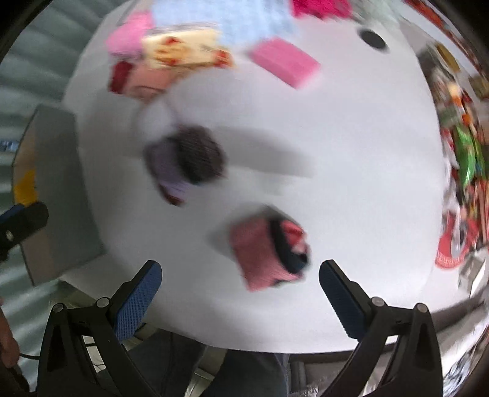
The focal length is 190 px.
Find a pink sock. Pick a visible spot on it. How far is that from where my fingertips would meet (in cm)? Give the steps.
Where the fingertips would meet: pixel (240, 260), depth ≈ 12.9 cm
Pink sock: pixel (269, 253), depth ≈ 15.5 cm
Forward = object depth − fingertip depth = 15.5 − 12.9 = 2.6 cm
Right of the fingertips ≈ 2.4 cm
Down from the fingertips ≈ 0.2 cm
Straight-line distance = √(forward² + right² + down²) = √(2.6² + 2.4² + 0.2²) = 3.5 cm
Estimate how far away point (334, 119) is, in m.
0.165
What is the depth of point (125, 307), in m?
0.063
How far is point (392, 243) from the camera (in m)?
0.165
